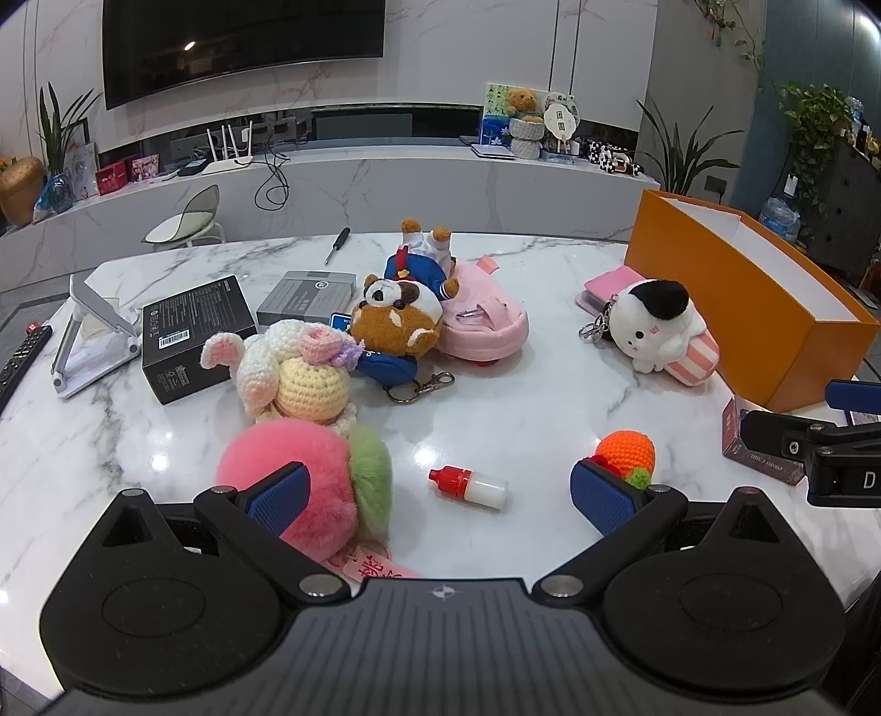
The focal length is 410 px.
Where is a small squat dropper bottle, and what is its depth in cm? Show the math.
Pixel: (468, 486)
Opposite edges: (429, 475), (507, 496)
Apparent size = sqrt((507 - 429)^2 + (496 - 475)^2) = 81 px
Real size ≈ 4.9 cm
Distance = focal length * real size / apparent size = 410 * 4.9 / 81 = 24.8 cm
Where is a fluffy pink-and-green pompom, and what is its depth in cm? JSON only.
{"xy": [331, 487], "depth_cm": 18.2}
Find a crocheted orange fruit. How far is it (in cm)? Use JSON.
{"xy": [627, 457], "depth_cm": 23.4}
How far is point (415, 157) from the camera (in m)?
1.388
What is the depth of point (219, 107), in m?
1.281
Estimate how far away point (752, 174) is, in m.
1.751
